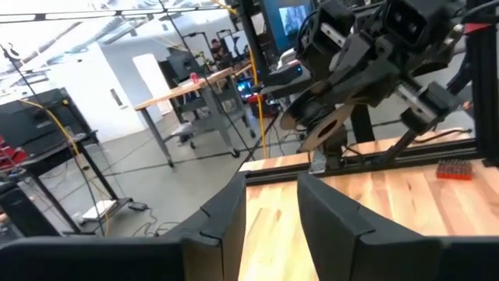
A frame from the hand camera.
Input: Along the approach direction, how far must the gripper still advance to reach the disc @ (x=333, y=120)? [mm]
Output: 159 millimetres
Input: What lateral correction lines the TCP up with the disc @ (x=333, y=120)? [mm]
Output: right: 74 millimetres
